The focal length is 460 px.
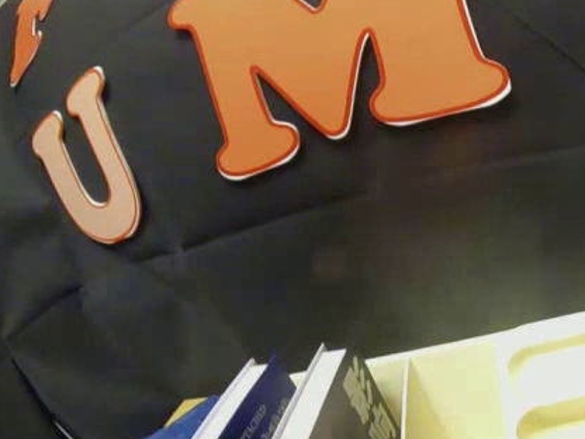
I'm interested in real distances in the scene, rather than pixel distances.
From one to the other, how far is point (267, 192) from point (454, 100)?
26.0cm

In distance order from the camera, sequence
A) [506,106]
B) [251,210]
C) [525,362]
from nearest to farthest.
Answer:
[525,362] < [506,106] < [251,210]

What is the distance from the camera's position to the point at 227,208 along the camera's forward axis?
0.62m

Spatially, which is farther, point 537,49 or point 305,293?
point 305,293

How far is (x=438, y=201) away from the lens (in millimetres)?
514

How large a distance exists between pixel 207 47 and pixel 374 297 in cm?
44.5

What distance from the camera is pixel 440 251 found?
54.0 centimetres

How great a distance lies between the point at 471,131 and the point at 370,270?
241 millimetres

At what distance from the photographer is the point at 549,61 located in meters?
0.40

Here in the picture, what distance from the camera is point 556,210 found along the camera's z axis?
463 mm

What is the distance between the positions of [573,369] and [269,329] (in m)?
0.50

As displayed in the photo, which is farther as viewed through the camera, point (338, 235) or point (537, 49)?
point (338, 235)

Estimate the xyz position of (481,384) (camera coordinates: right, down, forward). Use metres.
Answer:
(0.161, 0.167, 0.349)

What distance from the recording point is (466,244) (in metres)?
0.52

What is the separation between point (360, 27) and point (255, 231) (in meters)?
0.32

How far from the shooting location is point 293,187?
573 mm

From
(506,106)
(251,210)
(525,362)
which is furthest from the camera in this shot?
(251,210)

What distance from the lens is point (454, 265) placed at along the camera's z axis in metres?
0.54

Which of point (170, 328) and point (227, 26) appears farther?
point (170, 328)

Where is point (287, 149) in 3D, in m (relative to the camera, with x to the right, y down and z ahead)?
(-0.011, -0.093, 0.551)

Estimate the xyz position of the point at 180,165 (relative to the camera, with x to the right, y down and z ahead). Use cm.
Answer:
(-16.5, -8.7, 61.8)

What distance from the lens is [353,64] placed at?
0.48 meters

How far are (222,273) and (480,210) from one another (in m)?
0.39
